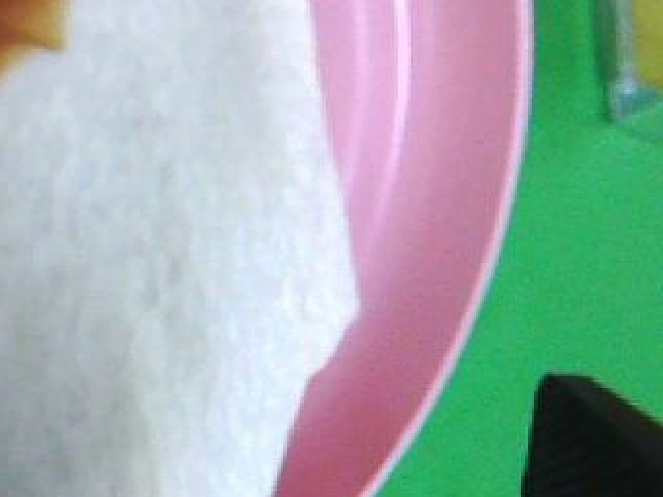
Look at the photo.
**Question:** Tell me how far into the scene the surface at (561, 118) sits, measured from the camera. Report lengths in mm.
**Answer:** I'd estimate 298 millimetres.

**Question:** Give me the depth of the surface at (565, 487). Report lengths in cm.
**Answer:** 11.6 centimetres.

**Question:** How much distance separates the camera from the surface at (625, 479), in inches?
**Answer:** Depth: 4.1 inches.

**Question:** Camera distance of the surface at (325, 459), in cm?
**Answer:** Depth: 23.0 centimetres.

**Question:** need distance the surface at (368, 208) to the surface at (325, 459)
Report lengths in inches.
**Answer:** 2.3 inches

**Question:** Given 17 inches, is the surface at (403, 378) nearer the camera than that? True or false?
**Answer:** true

